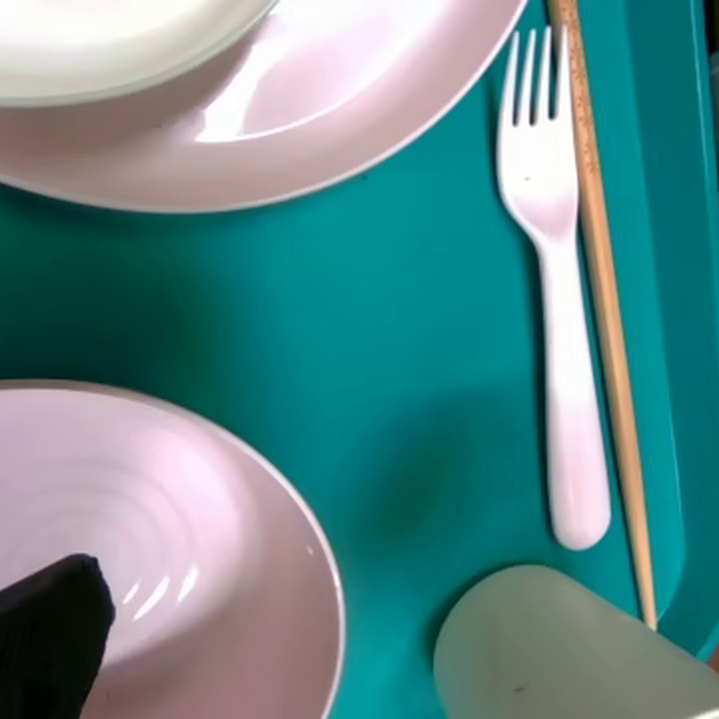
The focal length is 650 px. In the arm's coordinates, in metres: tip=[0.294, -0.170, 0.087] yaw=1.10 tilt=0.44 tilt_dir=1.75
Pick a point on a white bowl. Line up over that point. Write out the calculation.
White bowl: at (6, 52)
Spot straight below the gripper: (297, 418)
Error right in the picture ~ -0.061 m
Error up in the picture ~ 0.088 m
Picture right, in the arm's axes = (cos(yaw), sin(yaw)) = (cos(1.10), sin(1.10)) = (0.454, 0.891)
Picture up, in the arm's axes = (-sin(yaw), cos(yaw)) = (-0.891, 0.454)
Move = error right * picture right + error up * picture up = -0.061 * (0.454, 0.891) + 0.088 * (-0.891, 0.454) = (-0.106, -0.014) m
Target = tip + move = (0.294, -0.170) + (-0.106, -0.014) = (0.188, -0.184) m
Distance to move = sqrt((-0.106)**2 + (-0.014)**2) = 0.107 m
Lined up already (within 0.02 m)? 0.107 >= 0.02, so no
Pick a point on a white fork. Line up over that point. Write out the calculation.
White fork: at (534, 136)
Spot straight below the gripper: (297, 418)
Error right in the picture ~ 0.067 m
Error up in the picture ~ 0.078 m
Picture right, in the arm's axes = (cos(yaw), sin(yaw)) = (cos(1.10), sin(1.10)) = (0.454, 0.891)
Picture up, in the arm's axes = (-sin(yaw), cos(yaw)) = (-0.891, 0.454)
Move = error right * picture right + error up * picture up = 0.067 * (0.454, 0.891) + 0.078 * (-0.891, 0.454) = (-0.039, 0.095) m
Target = tip + move = (0.294, -0.170) + (-0.039, 0.095) = (0.255, -0.075) m
Distance to move = sqrt((-0.039)**2 + 0.095**2) = 0.103 m
Lined up already (within 0.02 m)? 0.103 >= 0.02, so no
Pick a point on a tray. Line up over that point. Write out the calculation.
Tray: at (322, 316)
Spot straight below the gripper: (297, 418)
Error right in the picture ~ 0.007 m
Error up in the picture ~ 0.028 m
Picture right, in the arm's axes = (cos(yaw), sin(yaw)) = (cos(1.10), sin(1.10)) = (0.454, 0.891)
Picture up, in the arm's axes = (-sin(yaw), cos(yaw)) = (-0.891, 0.454)
Move = error right * picture right + error up * picture up = 0.007 * (0.454, 0.891) + 0.028 * (-0.891, 0.454) = (-0.022, 0.019) m
Target = tip + move = (0.294, -0.170) + (-0.022, 0.019) = (0.272, -0.151) m
Distance to move = sqrt((-0.022)**2 + 0.019**2) = 0.029 m
Lined up already (within 0.02 m)? 0.029 >= 0.02, so no
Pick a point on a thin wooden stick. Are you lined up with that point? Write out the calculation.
Thin wooden stick: at (642, 556)
Spot straight below the gripper: (297, 418)
Error right in the picture ~ 0.121 m
Error up in the picture ~ -0.062 m
Picture right, in the arm's axes = (cos(yaw), sin(yaw)) = (cos(1.10), sin(1.10)) = (0.454, 0.891)
Picture up, in the arm's axes = (-sin(yaw), cos(yaw)) = (-0.891, 0.454)
Move = error right * picture right + error up * picture up = 0.121 * (0.454, 0.891) + (-0.062) * (-0.891, 0.454) = (0.110, 0.080) m
Target = tip + move = (0.294, -0.170) + (0.110, 0.080) = (0.404, -0.090) m
Distance to move = sqrt(0.110**2 + 0.080**2) = 0.136 m
Lined up (within 0.02 m)? 0.136 >= 0.02, so no
